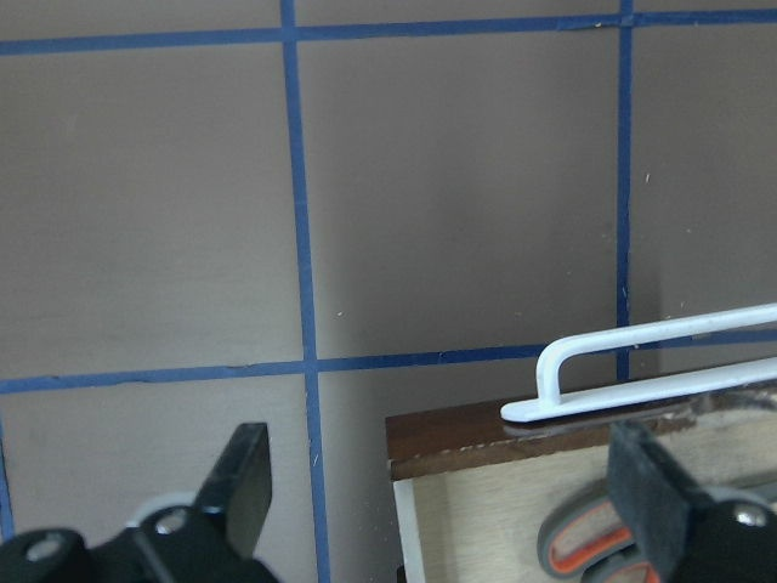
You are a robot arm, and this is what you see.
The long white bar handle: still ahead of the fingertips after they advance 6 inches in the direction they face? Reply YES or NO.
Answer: NO
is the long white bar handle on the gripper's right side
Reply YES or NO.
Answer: YES
